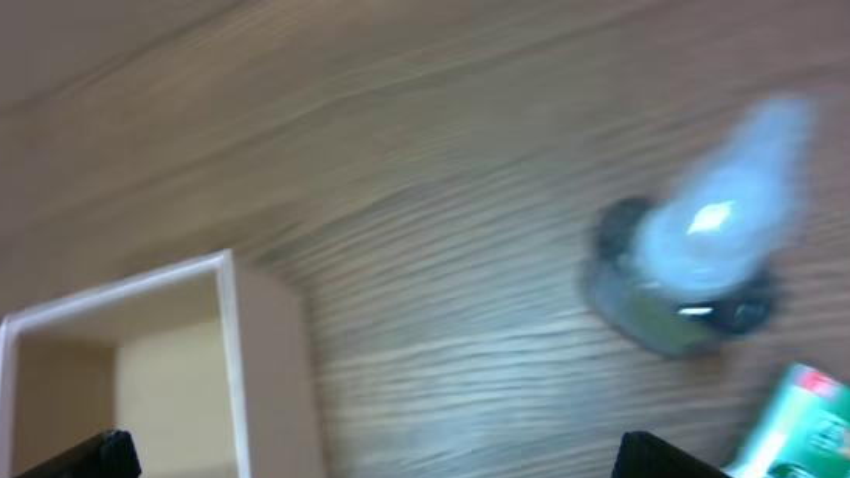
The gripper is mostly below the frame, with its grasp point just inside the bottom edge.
Q: Check the distance from my fingertips to the small dark bottle seen at 698,266. Give it in centimetres. Answer in JSON.
A: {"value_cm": 30.0}
